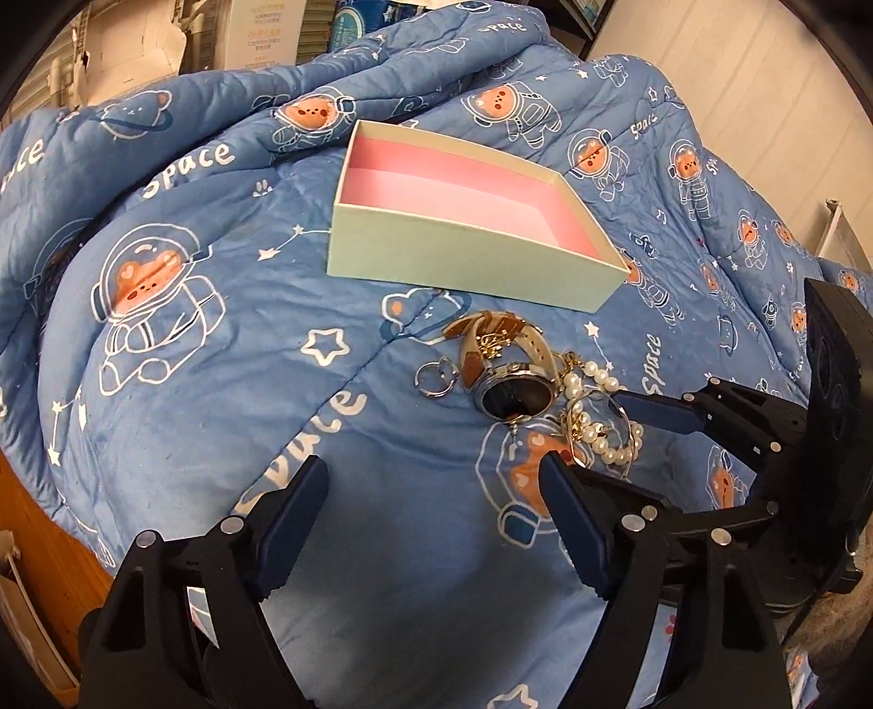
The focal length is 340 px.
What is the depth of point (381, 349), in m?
0.166
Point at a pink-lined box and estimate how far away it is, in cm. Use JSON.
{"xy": [413, 217], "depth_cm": 15.6}
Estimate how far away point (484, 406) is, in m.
0.161
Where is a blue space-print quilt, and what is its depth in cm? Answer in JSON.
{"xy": [183, 348], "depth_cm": 12.2}
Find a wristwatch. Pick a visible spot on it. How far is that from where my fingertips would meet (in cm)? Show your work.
Where the fingertips would meet: pixel (435, 454), depth ≈ 13.1 cm
Wristwatch: pixel (513, 392), depth ≈ 15.6 cm
Ahead = object depth − fingertip depth = 15.6 − 13.1 = 2.5 cm
Right of the fingertips ≈ 3.7 cm
Down from the fingertips ≈ -2.3 cm
Straight-line distance = √(ahead² + right² + down²) = √(2.5² + 3.7² + (-2.3)²) = 5.0 cm
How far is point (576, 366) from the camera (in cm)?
20.6
